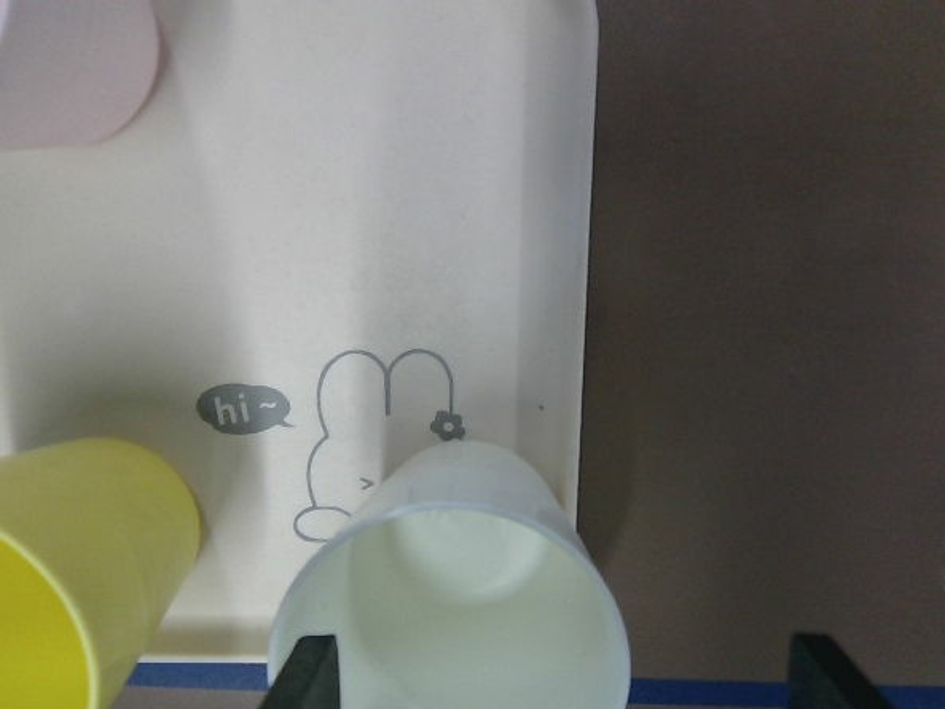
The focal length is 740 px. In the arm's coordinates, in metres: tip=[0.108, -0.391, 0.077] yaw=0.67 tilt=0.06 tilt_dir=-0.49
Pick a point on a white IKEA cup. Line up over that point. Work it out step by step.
White IKEA cup: at (466, 604)
Spot straight below the gripper: (548, 521)
Offset right in the image ≈ -0.027 m
Offset up in the image ≈ -0.028 m
Image right, in the arm's axes = (cos(yaw), sin(yaw)) = (cos(0.67), sin(0.67)) = (0.784, 0.621)
Image up, in the arm's axes = (-sin(yaw), cos(yaw)) = (-0.621, 0.784)
Move = offset right × image right + offset up × image up = -0.027 × (0.784, 0.621) + (-0.028) × (-0.621, 0.784) = (-0.004, -0.039) m
New position = tip + move = (0.108, -0.391) + (-0.004, -0.039) = (0.104, -0.430) m
Length of the move = √((-0.004)² + (-0.039)²) = 0.039 m
Lined up already (within 0.02 m)? 0.039 ≥ 0.02, so no
